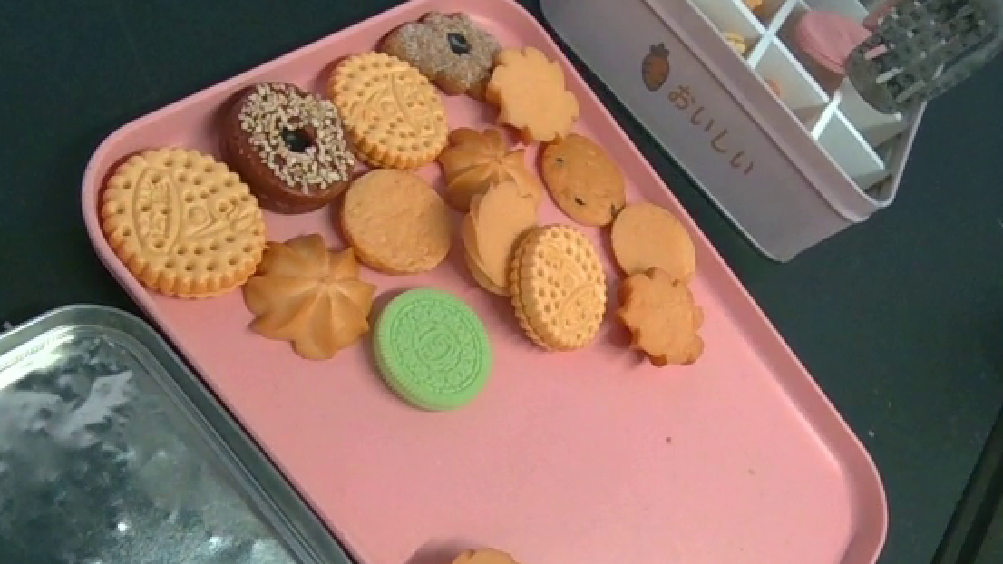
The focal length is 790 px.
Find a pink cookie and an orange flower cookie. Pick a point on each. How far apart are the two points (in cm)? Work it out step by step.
Pink cookie: at (829, 33), depth ≈ 39.3 cm
Orange flower cookie: at (525, 91), depth ≈ 31.7 cm
Offset in the image plane ≈ 17.1 cm
Depth offset = 39.3 - 31.7 = 7.6 cm
Distance = √(offset in the image plane² + depth offset²) = √(17.1² + 7.6²) = 18.7 cm
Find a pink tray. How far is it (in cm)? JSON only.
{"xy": [675, 486], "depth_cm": 31.0}
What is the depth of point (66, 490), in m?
0.20
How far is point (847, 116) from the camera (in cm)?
39.5
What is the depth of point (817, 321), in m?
0.39
